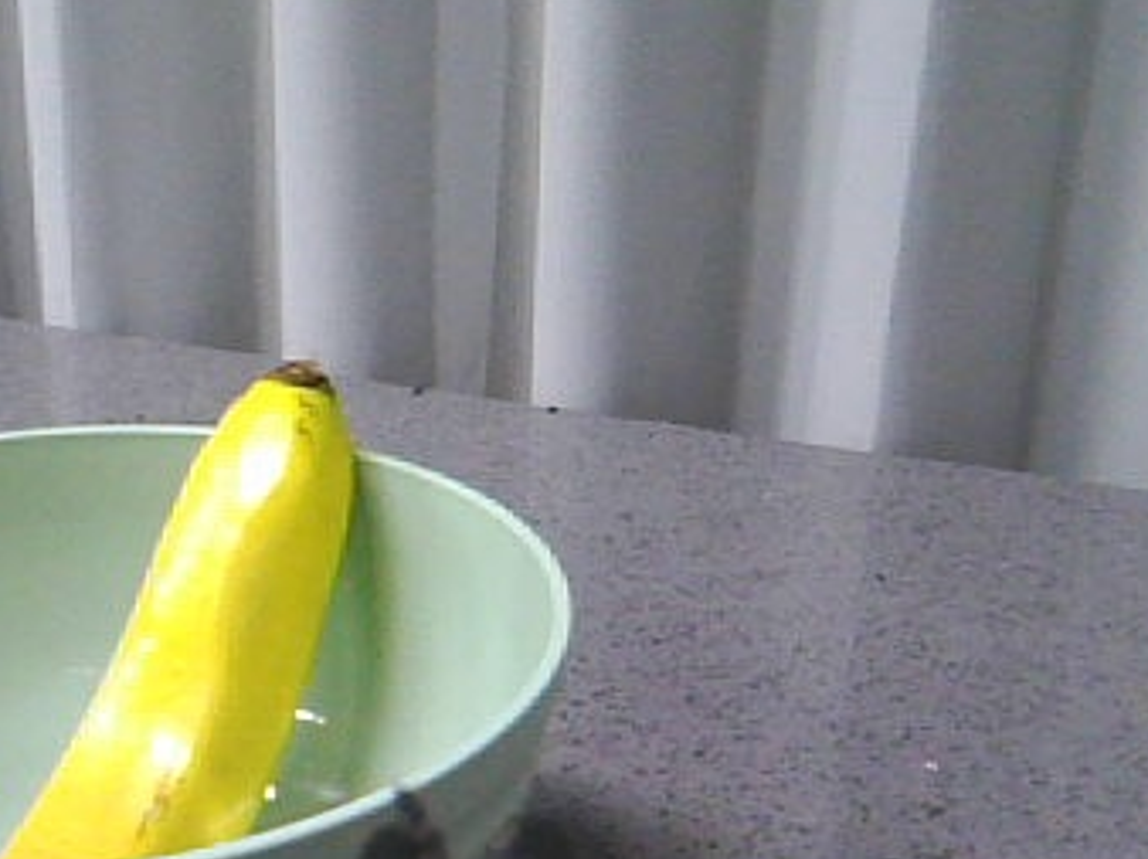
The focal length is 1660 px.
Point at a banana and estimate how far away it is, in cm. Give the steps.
Location: (178, 745)
Edge pixels: (134, 607), (301, 689)
Span in pixels = √((301 − 134)² + (689 − 607)²) = 186 px
Actual span ≈ 4.2 cm
Distance from the camera = focal length × actual span ÷ span in pixels = 1660 × 4.2 ÷ 186 = 37.5 cm
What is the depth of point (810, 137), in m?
0.675
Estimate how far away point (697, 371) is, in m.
0.735
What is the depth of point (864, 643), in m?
0.528
